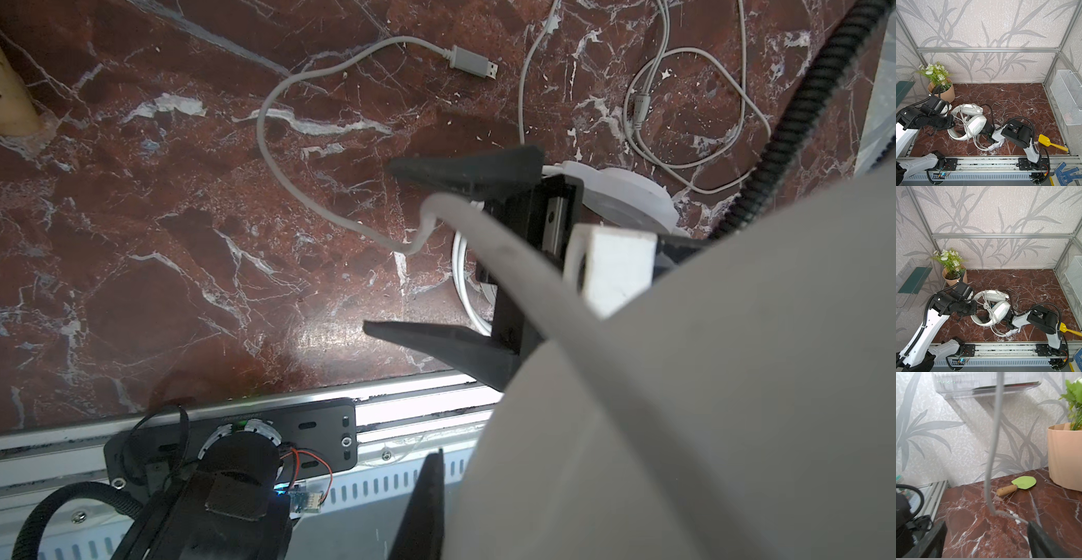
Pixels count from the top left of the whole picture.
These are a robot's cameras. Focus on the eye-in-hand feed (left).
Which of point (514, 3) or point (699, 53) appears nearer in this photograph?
point (514, 3)

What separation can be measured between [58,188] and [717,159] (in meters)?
0.668

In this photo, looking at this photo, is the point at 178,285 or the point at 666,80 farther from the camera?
the point at 666,80

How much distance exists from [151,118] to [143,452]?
257 millimetres

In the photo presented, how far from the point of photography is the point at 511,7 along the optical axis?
13.01 inches

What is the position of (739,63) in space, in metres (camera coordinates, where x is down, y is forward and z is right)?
(-0.253, 0.419, 0.365)

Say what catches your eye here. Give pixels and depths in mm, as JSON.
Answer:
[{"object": "USB plug", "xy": [473, 66], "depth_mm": 330}]

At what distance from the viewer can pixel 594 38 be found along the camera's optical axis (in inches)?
14.18

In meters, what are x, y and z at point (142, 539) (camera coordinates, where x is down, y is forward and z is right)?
(0.137, 0.206, -0.173)

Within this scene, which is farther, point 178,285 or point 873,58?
point 873,58

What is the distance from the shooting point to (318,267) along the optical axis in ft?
1.079

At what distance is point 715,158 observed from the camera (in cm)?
43.8

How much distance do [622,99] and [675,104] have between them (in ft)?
0.259

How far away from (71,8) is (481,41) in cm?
30.5

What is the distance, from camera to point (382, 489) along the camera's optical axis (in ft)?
1.290

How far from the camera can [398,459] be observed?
38.9 centimetres

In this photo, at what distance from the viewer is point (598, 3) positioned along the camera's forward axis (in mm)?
354

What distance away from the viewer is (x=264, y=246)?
0.313m
